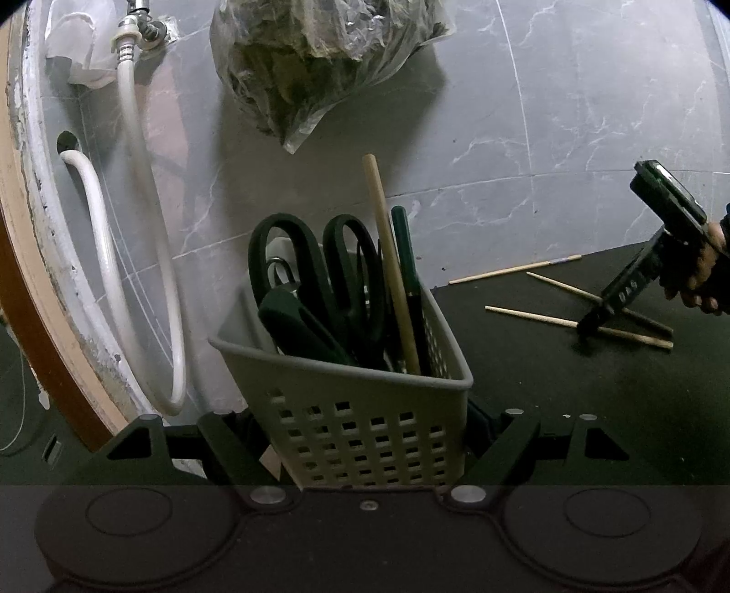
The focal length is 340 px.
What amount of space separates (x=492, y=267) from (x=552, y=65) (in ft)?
1.109

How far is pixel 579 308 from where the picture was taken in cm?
36.5

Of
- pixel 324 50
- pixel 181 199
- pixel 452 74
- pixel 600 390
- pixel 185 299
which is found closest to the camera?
pixel 324 50

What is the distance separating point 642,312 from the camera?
1.061ft

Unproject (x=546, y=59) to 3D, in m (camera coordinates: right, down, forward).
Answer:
(0.261, -0.369, 0.344)

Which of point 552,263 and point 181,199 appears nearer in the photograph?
point 181,199

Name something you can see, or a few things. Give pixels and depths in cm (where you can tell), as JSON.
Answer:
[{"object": "basket", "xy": [347, 411]}, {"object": "dark matt counter", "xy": [548, 402], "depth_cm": 25.7}, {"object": "wall", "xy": [570, 114], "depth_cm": 38.6}, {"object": "hose", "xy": [160, 230], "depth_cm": 36.3}, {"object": "scissors", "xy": [320, 283]}]

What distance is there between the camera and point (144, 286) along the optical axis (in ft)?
1.425

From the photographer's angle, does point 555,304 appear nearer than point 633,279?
No

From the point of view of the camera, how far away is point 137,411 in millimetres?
399

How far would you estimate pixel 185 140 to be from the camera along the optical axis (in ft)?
1.171

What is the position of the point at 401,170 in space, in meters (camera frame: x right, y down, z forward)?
(0.043, -0.182, 0.413)

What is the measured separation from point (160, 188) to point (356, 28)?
326 millimetres

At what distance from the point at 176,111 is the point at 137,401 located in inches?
15.97

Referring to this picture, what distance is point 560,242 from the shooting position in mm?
479

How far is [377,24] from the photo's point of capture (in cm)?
21.9

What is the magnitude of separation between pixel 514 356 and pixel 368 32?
336 mm

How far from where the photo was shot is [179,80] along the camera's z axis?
31.7 cm
